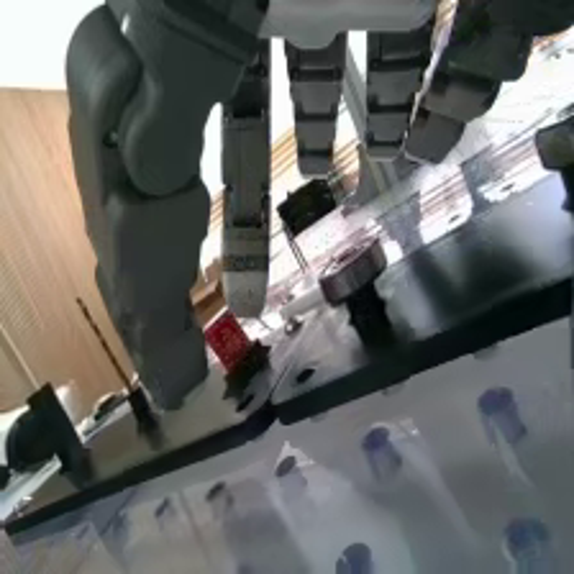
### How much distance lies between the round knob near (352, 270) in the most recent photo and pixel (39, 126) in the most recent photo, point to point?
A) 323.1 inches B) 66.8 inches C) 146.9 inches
C

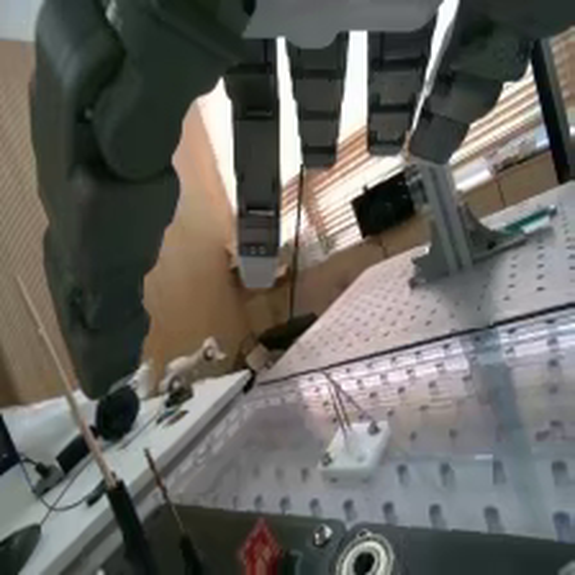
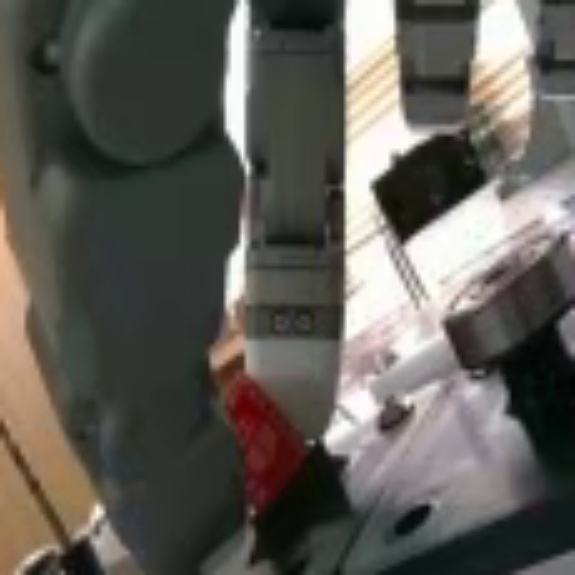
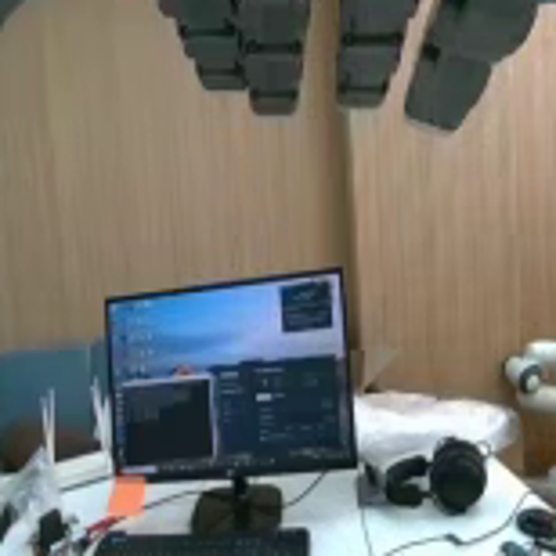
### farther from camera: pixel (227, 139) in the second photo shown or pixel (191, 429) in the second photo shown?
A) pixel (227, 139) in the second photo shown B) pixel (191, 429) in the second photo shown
A

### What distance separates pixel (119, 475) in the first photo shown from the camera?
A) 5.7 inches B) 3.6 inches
A

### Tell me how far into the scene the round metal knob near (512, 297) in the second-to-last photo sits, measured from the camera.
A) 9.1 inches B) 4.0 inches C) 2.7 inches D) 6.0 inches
B

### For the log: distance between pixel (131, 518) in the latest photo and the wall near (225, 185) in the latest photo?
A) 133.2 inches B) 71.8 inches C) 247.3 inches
B

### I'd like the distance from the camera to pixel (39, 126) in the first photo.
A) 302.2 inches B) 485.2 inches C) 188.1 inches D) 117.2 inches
D

